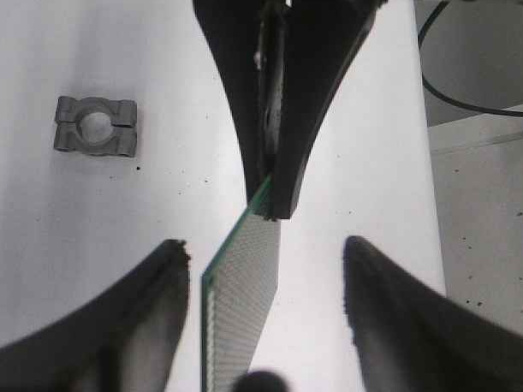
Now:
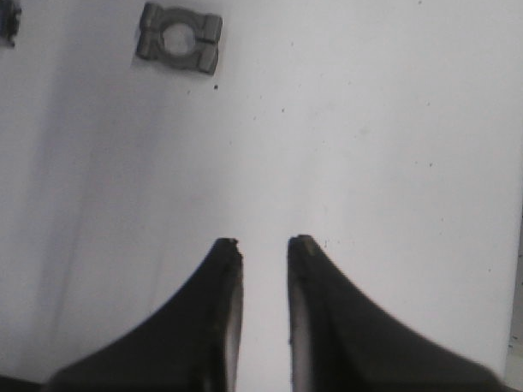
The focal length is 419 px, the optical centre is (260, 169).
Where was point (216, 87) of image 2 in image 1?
[138, 168]
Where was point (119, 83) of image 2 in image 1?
[39, 178]
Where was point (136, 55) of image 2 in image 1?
[54, 149]
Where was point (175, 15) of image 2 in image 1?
[90, 105]
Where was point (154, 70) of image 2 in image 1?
[74, 160]
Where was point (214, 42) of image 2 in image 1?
[130, 126]
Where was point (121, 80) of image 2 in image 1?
[41, 175]
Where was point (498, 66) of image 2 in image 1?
[394, 114]
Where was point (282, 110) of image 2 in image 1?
[206, 181]
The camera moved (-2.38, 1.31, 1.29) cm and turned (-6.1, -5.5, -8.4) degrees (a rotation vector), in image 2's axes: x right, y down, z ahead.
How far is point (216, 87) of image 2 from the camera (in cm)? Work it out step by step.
Match in image 1: (138, 168)
Lens distortion: small
Without the rotation = (138, 168) rotated by (6.1, 5.5, 8.4) degrees = (184, 109)
Disparity in x = 184 - 216 = -32 px
Pixels from centre = 184 - 260 = -76 px
Depth = (focal length * move right - pixels from centre * move ahead) / disparity = (419 * (-2.38) - (-76) * 1.29) / (-32) = (-997.22 - (-98.04)) / (-32) = -899.18 / (-32) = 28.1 cm
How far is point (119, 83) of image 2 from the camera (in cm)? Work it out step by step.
Match in image 1: (39, 178)
Lens distortion: small
Without the rotation = (39, 178) rotated by (6.1, 5.5, 8.4) degrees = (91, 106)
Disparity in x = 91 - 119 = -28 px
Pixels from centre = 91 - 260 = -169 px
Depth = (focal length * move right - pixels from centre * move ahead) / disparity = (419 * (-2.38) - (-169) * 1.29) / (-28) = (-997.22 - (-218.01)) / (-28) = -779.21 / (-28) = 27.8 cm
